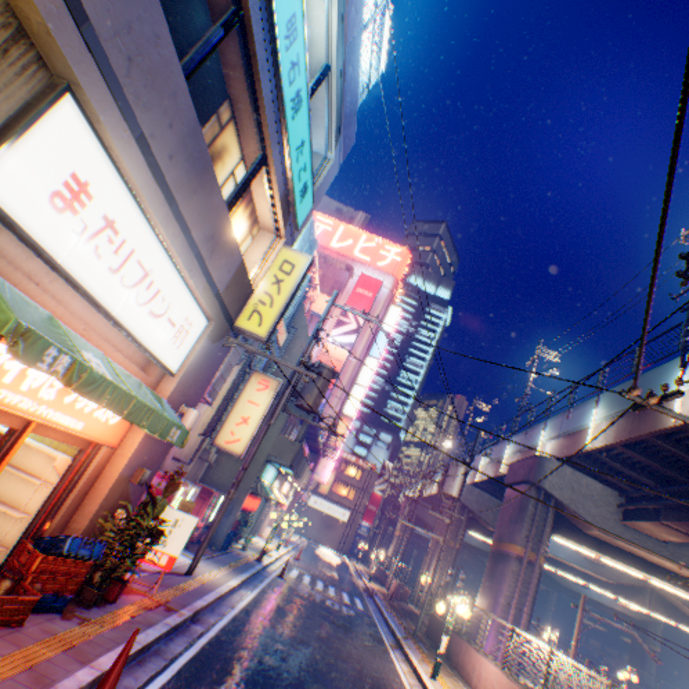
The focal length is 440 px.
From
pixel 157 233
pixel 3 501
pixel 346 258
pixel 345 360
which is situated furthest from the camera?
pixel 346 258

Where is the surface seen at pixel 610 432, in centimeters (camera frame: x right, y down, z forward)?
(1028, 336, 1627)

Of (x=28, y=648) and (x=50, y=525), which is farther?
(x=50, y=525)

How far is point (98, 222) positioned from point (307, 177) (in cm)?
623

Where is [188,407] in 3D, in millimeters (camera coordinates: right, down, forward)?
(-3382, 1375, 10105)

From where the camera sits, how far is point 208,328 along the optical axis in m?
9.54

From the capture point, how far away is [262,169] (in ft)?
29.2

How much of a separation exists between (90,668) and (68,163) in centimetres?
619

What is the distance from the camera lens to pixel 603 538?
19.9 metres

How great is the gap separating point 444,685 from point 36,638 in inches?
455

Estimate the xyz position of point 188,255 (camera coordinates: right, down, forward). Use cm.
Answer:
(-252, -148, 750)

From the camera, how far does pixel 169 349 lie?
27.8 ft

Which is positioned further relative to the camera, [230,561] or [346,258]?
[346,258]

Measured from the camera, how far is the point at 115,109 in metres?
4.94

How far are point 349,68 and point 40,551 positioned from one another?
11294 mm

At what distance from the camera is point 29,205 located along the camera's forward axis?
4.65 m

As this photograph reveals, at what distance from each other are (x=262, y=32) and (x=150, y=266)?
155 inches

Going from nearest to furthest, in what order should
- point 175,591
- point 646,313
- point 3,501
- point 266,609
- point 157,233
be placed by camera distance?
point 646,313 → point 157,233 → point 3,501 → point 175,591 → point 266,609

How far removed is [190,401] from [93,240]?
5112mm

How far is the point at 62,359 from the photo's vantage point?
4.74 meters

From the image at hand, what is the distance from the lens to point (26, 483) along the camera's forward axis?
7.89 metres

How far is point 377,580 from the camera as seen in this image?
39.9 meters
